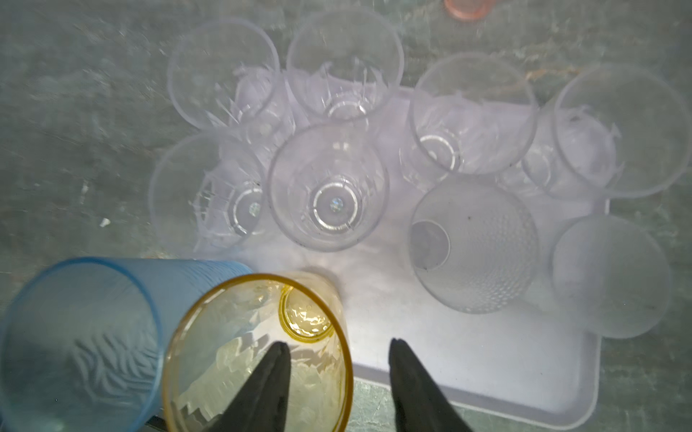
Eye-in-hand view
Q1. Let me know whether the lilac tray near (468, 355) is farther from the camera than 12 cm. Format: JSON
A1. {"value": true}

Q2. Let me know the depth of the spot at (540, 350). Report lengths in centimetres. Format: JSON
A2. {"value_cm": 22.3}

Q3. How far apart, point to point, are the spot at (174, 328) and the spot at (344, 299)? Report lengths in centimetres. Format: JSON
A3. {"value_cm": 15.6}

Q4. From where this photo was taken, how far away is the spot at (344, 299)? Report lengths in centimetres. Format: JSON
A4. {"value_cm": 24.1}

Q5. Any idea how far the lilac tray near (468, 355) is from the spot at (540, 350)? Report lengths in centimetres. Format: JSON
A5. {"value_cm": 6.5}

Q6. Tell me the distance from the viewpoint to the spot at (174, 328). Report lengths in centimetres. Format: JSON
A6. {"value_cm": 11.1}

